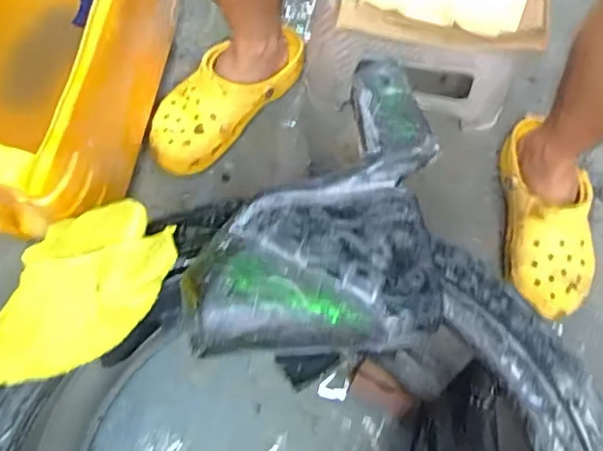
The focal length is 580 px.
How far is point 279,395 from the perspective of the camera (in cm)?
70.0

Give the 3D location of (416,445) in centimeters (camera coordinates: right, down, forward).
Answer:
(11.0, 21.1, 55.8)

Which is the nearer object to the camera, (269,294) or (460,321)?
(269,294)

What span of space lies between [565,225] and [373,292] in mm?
360

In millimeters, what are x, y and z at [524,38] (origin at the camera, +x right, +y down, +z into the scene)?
(238, -200, 622)

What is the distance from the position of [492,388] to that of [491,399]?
0.011 m

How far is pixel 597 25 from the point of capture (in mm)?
500

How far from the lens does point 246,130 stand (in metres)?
0.811

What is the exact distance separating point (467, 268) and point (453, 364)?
22.2 cm

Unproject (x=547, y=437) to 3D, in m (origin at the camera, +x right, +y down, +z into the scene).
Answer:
(0.202, 0.175, 0.480)

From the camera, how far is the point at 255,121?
0.818 metres

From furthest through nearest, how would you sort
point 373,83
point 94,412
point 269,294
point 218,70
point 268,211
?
point 218,70, point 94,412, point 373,83, point 268,211, point 269,294

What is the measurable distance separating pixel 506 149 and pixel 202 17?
487 mm

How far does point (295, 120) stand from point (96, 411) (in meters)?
0.457

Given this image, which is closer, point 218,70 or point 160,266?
point 160,266

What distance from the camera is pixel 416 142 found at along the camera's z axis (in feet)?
1.766

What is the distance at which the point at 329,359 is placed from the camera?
711 mm

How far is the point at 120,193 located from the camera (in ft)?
2.386

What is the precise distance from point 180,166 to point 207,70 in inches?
5.16

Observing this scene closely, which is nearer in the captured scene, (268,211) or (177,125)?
(268,211)

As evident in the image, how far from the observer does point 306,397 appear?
0.698 meters

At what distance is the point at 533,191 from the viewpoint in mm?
718

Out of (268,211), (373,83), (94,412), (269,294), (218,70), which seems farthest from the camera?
(218,70)
